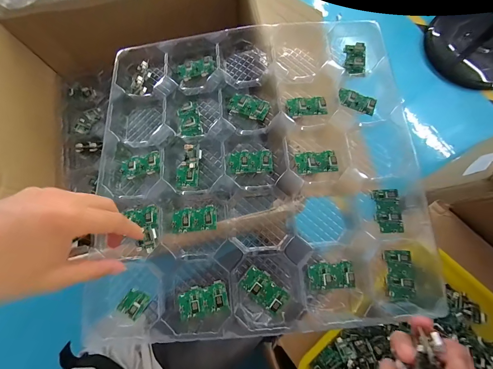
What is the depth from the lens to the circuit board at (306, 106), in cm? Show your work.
Edges: (285, 108), (326, 104)
Real span across the line of sight: about 5.8 cm
Span in the image = sqrt((326 - 285)^2 + (108 - 104)^2) = 41 px
Focal length: about 240 px
Distance from the camera = focal length * real span / span in the image = 240 * 5.8 / 41 = 34.0 cm
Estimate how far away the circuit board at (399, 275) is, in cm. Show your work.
Edges: (397, 250), (402, 301)
Real span across the line of sight: about 6.3 cm
Span in the image = sqrt((402 - 397)^2 + (301 - 250)^2) = 51 px
Distance from the camera = focal length * real span / span in the image = 240 * 6.3 / 51 = 29.6 cm
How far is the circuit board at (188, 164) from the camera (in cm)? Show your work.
Edges: (191, 144), (185, 188)
Real span across the line of sight: about 6.1 cm
Span in the image = sqrt((191 - 185)^2 + (188 - 144)^2) = 44 px
Distance from the camera = focal length * real span / span in the image = 240 * 6.1 / 44 = 33.3 cm
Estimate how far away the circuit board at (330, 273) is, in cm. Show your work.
Edges: (306, 276), (354, 274)
Real span across the line of sight: about 5.7 cm
Span in the image = sqrt((354 - 306)^2 + (276 - 274)^2) = 48 px
Distance from the camera = focal length * real span / span in the image = 240 * 5.7 / 48 = 28.5 cm
